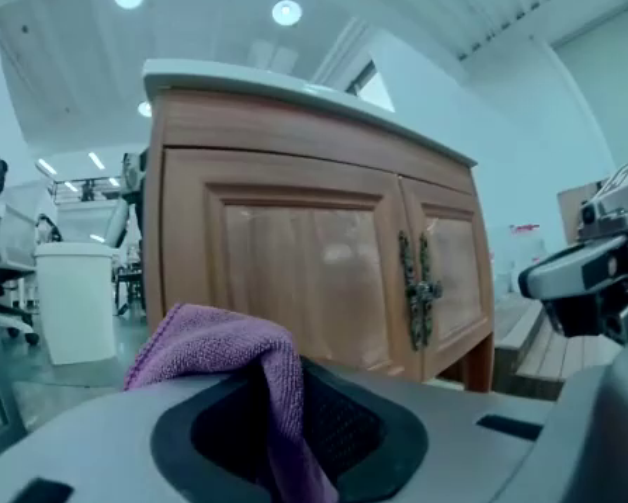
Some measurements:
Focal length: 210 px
Question: Which of the two, the purple cloth @ x=277, y=361 or the cabinet @ x=298, y=266, is further from the camera?
Answer: the cabinet

Question: How far is point x=454, y=180 from me, looking through this camera (inches)?
Answer: 14.5 inches

Question: Is point x=191, y=180 at less than 4 inches from the camera? Reply YES or NO.
Answer: NO

